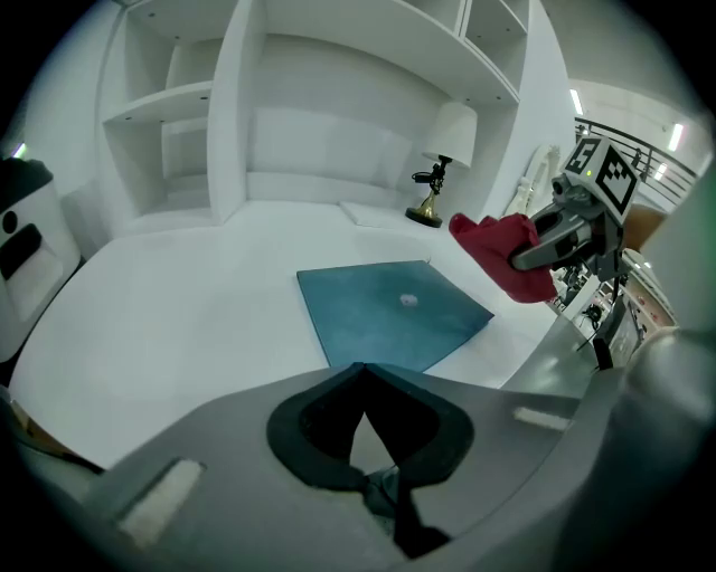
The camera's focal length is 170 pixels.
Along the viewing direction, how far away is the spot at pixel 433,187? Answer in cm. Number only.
47.5
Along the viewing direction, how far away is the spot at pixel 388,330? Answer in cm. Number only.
14.6
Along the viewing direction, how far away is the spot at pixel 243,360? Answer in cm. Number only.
10.1
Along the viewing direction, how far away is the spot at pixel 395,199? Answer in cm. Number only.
59.0
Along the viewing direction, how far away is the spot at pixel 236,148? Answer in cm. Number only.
25.9
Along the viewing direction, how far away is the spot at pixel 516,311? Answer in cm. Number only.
23.6
